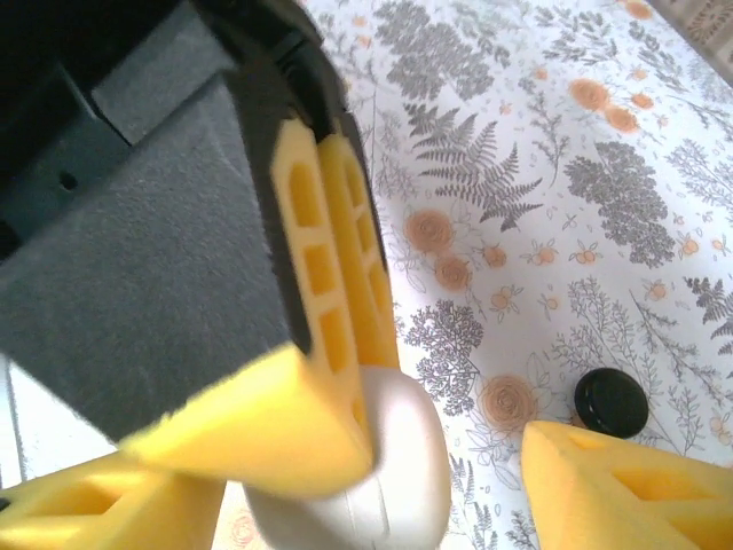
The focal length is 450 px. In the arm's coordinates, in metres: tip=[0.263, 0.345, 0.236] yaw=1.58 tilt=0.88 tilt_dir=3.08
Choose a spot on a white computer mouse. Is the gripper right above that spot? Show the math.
White computer mouse: at (397, 509)
Spot straight below the gripper: (375, 445)
Error right in the image ≈ 0.003 m
Error up in the image ≈ -0.012 m
Image right, in the arm's axes = (cos(yaw), sin(yaw)) = (cos(1.58), sin(1.58)) = (-0.009, 1.000)
Image up, in the arm's axes = (-sin(yaw), cos(yaw)) = (-1.000, -0.009)
Move = error right * image right + error up * image up = 0.003 * (-0.009, 1.000) + (-0.012) * (-1.000, -0.009) = (0.012, 0.003) m
New position = tip + move = (0.263, 0.345) + (0.012, 0.003) = (0.275, 0.348) m
Distance to move = sqrt(0.012^2 + 0.003^2) = 0.012 m
Lined up (within 0.02 m)? 0.012 < 0.02, so yes
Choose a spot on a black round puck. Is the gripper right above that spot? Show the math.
Black round puck: at (612, 406)
Spot straight below the gripper: (375, 445)
Error right in the image ≈ 0.183 m
Error up in the image ≈ 0.038 m
Image right, in the arm's axes = (cos(yaw), sin(yaw)) = (cos(1.58), sin(1.58)) = (-0.009, 1.000)
Image up, in the arm's axes = (-sin(yaw), cos(yaw)) = (-1.000, -0.009)
Move = error right * image right + error up * image up = 0.183 * (-0.009, 1.000) + 0.038 * (-1.000, -0.009) = (-0.040, 0.183) m
New position = tip + move = (0.263, 0.345) + (-0.040, 0.183) = (0.223, 0.528) m
Distance to move = sqrt((-0.040)^2 + 0.183^2) = 0.187 m
Lined up (within 0.02 m)? 0.187 >= 0.02, so no
